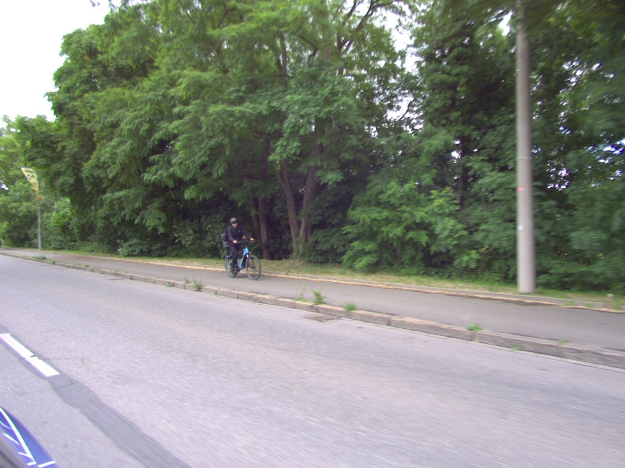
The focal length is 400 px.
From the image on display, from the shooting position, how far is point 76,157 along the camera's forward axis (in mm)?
24500

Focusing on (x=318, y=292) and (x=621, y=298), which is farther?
(x=318, y=292)

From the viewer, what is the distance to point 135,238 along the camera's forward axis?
24.4 m

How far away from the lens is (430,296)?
26.7ft

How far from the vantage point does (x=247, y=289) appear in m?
10.5

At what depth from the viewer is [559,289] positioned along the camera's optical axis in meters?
8.57

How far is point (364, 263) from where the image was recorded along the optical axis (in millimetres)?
11016

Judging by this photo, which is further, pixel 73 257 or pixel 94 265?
pixel 73 257

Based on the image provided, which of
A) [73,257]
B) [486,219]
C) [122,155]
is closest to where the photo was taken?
[486,219]

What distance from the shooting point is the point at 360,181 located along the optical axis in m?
14.8

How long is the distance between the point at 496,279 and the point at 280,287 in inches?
212

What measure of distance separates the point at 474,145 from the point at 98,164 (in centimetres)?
1869

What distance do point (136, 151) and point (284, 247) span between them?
26.1 ft

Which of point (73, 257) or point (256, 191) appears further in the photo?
point (73, 257)

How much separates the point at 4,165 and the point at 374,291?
52.6 meters

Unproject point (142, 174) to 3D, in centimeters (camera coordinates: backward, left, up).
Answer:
(-2079, 864, 298)

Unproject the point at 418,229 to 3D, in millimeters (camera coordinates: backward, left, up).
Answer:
(-10438, -2804, 126)

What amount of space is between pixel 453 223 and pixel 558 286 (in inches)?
99.4

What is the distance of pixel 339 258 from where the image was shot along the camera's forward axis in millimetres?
13403

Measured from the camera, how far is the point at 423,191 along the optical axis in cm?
1182

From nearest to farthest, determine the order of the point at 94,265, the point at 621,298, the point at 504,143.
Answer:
1. the point at 621,298
2. the point at 504,143
3. the point at 94,265

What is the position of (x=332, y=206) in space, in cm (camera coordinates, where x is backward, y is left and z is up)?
(-1390, -71, 94)

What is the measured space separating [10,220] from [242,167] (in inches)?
1764
